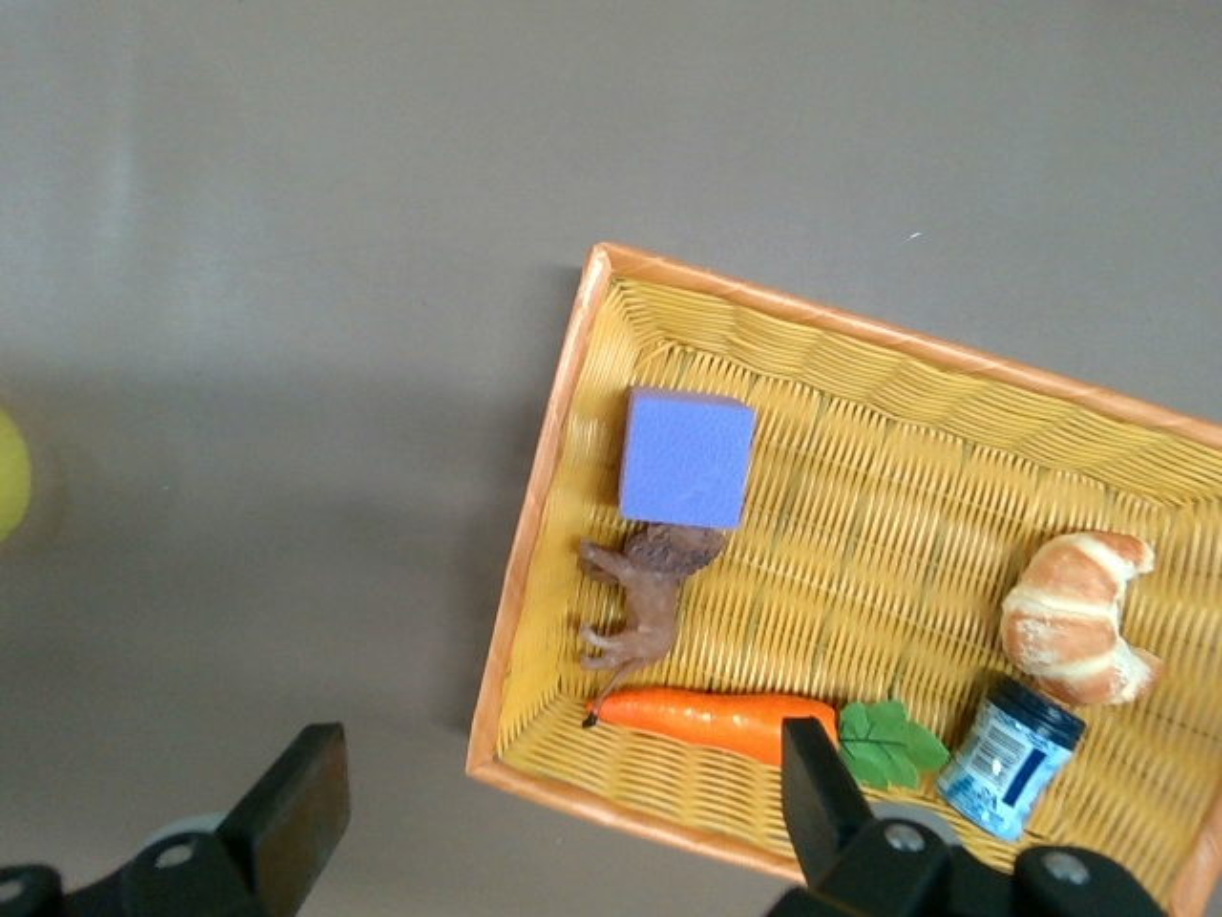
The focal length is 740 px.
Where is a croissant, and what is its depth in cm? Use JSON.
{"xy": [1079, 616], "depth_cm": 38.3}
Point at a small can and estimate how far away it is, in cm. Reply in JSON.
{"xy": [1012, 755], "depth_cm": 39.5}
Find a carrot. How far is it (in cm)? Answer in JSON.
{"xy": [718, 715], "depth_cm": 41.6}
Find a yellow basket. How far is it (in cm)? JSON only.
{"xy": [554, 480], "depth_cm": 36.6}
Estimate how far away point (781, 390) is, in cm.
41.7
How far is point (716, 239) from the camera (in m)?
0.42
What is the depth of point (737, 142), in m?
0.41
